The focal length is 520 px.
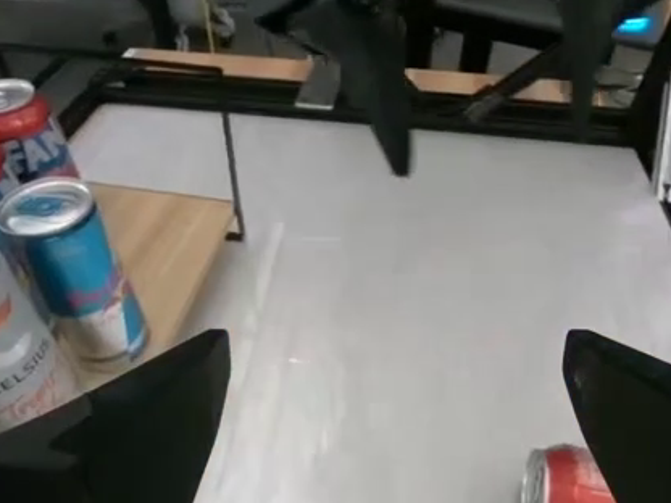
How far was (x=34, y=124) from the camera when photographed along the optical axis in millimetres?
408

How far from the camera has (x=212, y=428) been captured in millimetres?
96

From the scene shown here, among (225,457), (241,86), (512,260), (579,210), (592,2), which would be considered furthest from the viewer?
(241,86)

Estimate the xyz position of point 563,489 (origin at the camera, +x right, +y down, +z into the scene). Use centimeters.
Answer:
(13.1, 13.7, 29.3)

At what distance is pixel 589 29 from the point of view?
0.571 feet

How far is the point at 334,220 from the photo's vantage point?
22.10 inches

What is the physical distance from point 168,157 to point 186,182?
59mm

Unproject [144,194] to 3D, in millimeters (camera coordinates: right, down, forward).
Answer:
(-187, -56, 514)

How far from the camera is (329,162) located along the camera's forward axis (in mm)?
635

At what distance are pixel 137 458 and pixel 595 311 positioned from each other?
485mm

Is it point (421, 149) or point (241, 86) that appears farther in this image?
point (241, 86)

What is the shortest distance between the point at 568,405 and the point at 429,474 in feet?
0.42

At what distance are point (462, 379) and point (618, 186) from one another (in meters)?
0.35

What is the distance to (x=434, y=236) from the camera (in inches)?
21.42

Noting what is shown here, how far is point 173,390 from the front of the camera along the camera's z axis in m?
0.08

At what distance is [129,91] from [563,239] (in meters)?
0.59

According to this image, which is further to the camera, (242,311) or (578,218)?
(578,218)

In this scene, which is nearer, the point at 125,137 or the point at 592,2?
the point at 592,2

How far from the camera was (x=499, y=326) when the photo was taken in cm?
46.2

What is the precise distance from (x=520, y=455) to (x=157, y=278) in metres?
0.32

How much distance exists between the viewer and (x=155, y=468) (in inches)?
2.95

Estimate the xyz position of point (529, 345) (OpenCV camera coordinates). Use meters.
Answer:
(0.168, 0.082, 0.448)

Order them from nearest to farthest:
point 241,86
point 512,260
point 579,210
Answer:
point 512,260 < point 579,210 < point 241,86
